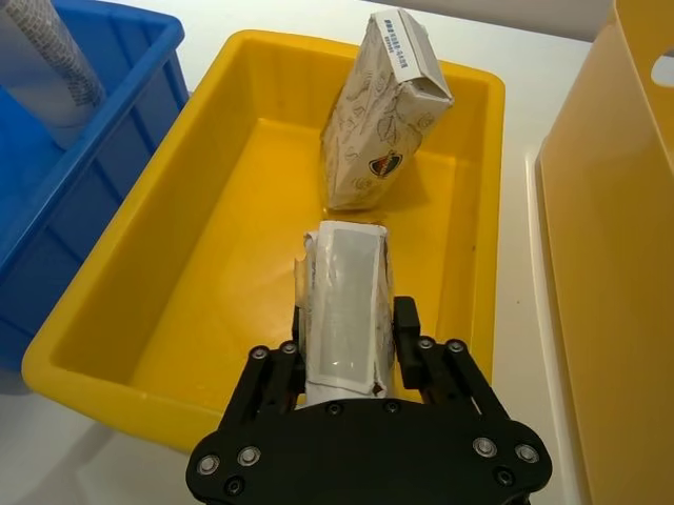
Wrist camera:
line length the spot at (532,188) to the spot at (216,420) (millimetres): 273
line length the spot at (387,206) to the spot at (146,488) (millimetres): 215
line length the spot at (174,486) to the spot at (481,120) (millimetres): 266
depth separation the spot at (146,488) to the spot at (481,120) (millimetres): 50
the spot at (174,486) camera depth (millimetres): 205
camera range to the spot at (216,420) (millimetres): 153
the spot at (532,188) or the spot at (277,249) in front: spot at (277,249)
